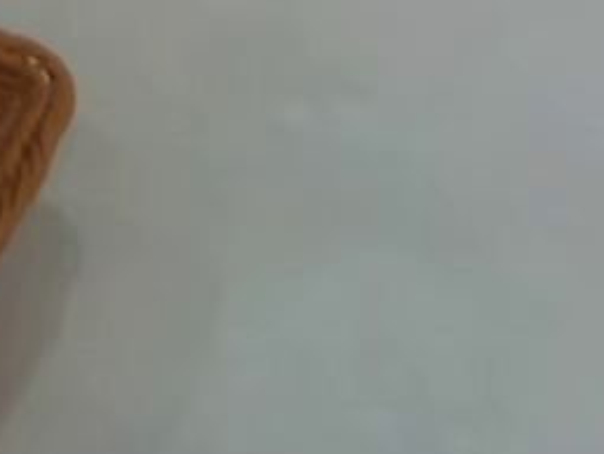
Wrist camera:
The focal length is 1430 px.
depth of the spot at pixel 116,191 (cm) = 63
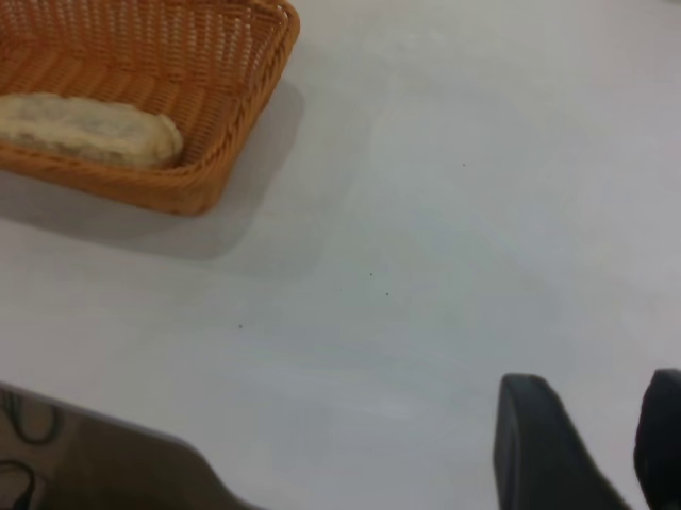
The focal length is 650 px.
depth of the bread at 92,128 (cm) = 47
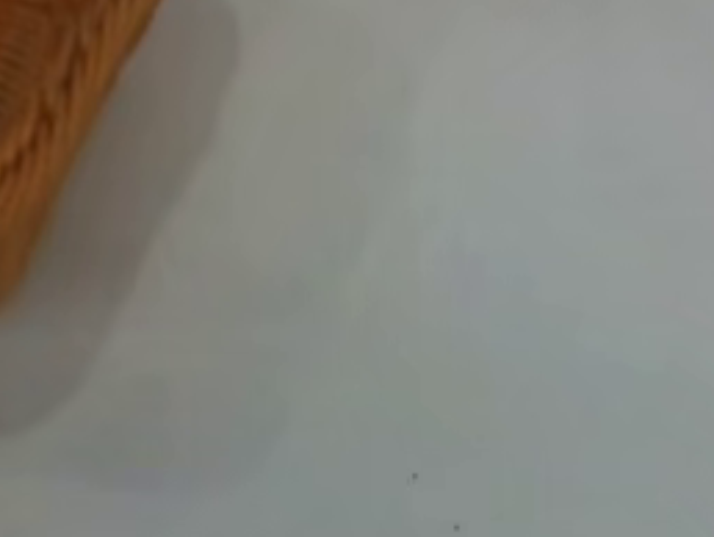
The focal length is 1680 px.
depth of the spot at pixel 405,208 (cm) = 55
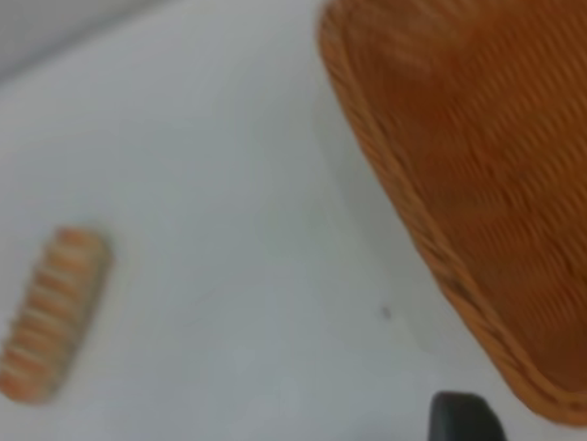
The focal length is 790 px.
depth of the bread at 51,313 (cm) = 58
